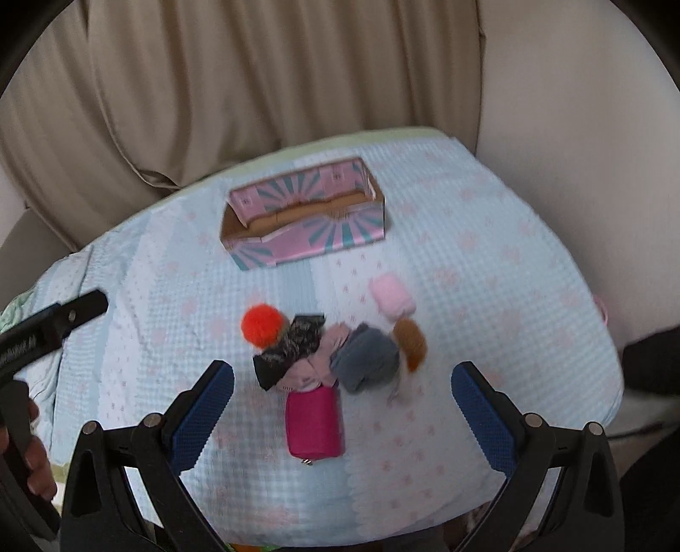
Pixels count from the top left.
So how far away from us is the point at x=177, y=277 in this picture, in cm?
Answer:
~56.5cm
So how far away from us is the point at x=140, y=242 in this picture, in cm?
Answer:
~69.2cm
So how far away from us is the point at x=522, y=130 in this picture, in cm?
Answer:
~56.3cm
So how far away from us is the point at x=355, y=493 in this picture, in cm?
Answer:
~28.6cm
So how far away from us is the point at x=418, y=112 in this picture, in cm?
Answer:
~84.5cm
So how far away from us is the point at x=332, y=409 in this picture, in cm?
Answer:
~34.2cm
